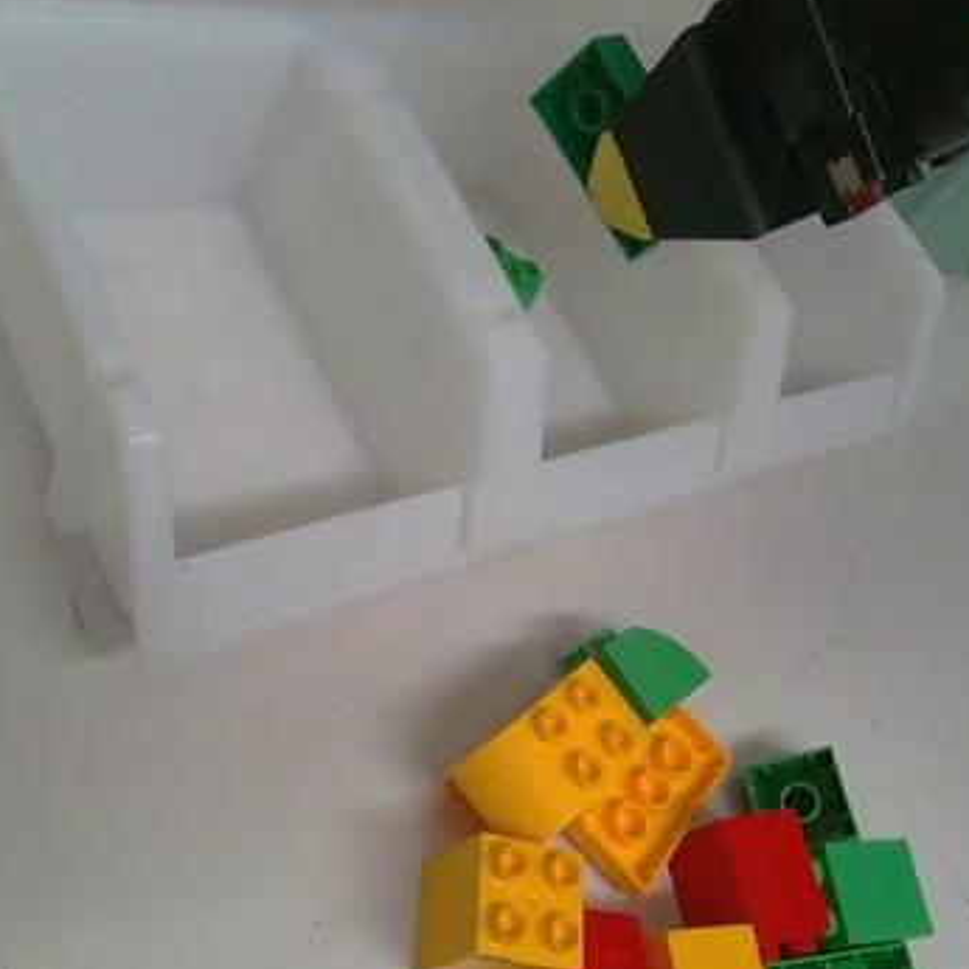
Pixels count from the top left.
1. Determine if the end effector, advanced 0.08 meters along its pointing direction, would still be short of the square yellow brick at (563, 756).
Yes.
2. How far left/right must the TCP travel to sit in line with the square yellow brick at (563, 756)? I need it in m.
right by 0.024
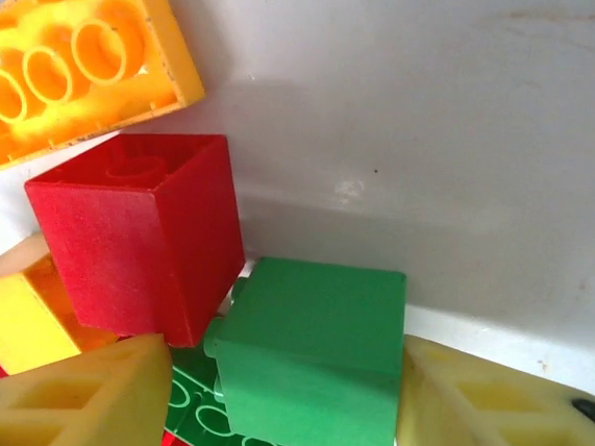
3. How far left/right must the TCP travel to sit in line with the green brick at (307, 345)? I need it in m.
right by 0.006
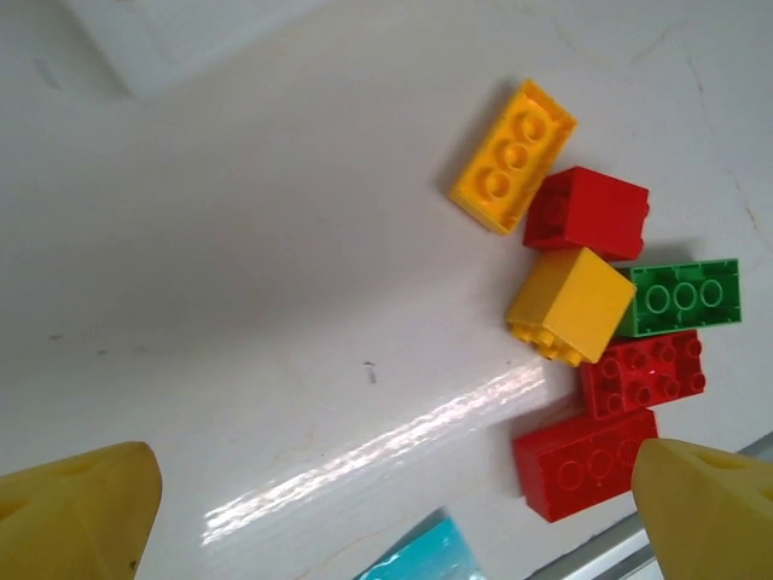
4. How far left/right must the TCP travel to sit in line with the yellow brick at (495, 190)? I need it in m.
right by 0.045
